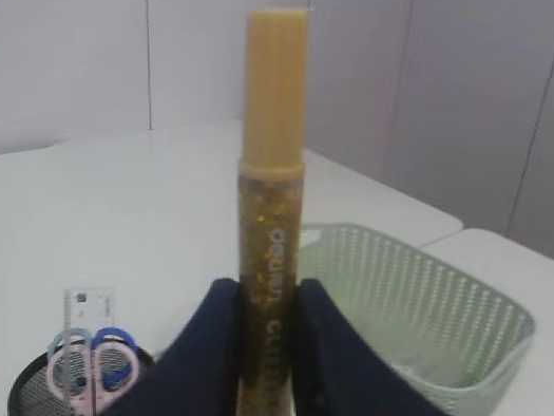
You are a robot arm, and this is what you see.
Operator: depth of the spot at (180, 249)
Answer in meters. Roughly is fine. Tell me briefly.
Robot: It's roughly 0.64 m from the lens.
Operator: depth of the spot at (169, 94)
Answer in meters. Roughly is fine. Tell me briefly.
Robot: It's roughly 1.02 m from the lens.
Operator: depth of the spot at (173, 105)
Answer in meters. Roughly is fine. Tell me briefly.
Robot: It's roughly 1.04 m from the lens.
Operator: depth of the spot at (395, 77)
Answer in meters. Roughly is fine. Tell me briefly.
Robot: It's roughly 1.39 m from the lens.
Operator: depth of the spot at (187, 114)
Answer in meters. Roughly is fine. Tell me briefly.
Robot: It's roughly 1.07 m from the lens.
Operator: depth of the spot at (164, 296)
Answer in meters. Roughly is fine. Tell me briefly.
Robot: It's roughly 0.56 m from the lens.
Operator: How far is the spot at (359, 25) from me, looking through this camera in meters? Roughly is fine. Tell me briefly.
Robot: Somewhere near 1.24 m.
